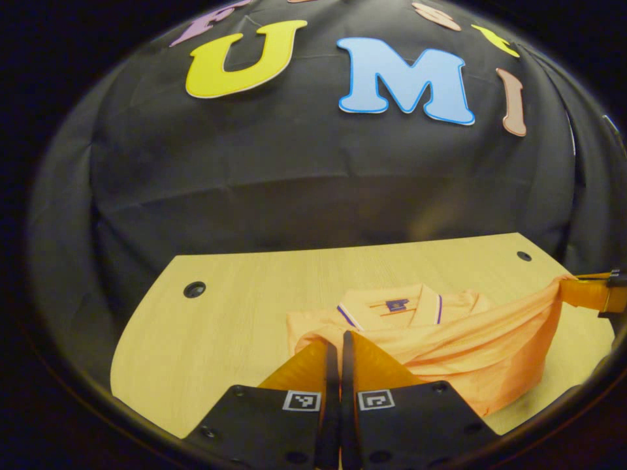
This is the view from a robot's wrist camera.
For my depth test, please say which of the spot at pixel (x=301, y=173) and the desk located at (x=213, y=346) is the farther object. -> The spot at pixel (x=301, y=173).
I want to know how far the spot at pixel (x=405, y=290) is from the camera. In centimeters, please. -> Roughly 33.0 centimetres.
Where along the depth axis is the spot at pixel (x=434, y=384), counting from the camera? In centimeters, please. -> Roughly 5.5 centimetres.
